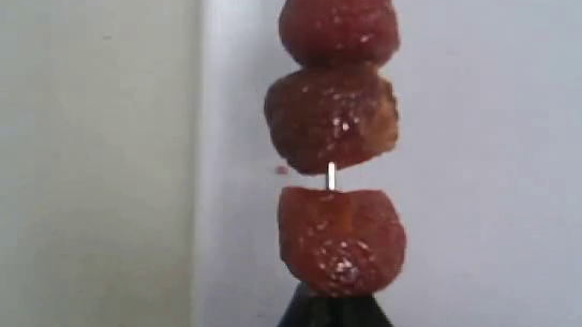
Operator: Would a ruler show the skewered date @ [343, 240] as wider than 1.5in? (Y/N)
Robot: N.
